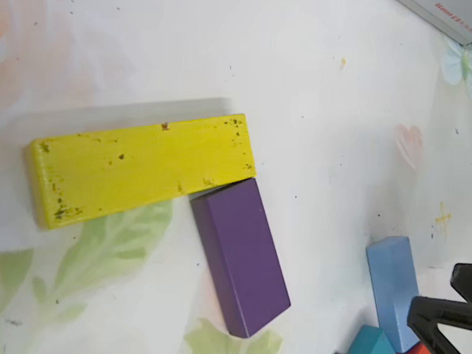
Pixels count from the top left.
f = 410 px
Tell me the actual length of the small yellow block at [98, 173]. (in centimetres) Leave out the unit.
8.8
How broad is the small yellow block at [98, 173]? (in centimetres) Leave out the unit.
2.8
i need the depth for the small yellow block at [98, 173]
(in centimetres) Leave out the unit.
14.9
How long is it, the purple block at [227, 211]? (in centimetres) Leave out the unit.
6.1
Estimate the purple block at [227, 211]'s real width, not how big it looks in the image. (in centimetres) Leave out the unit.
3.1
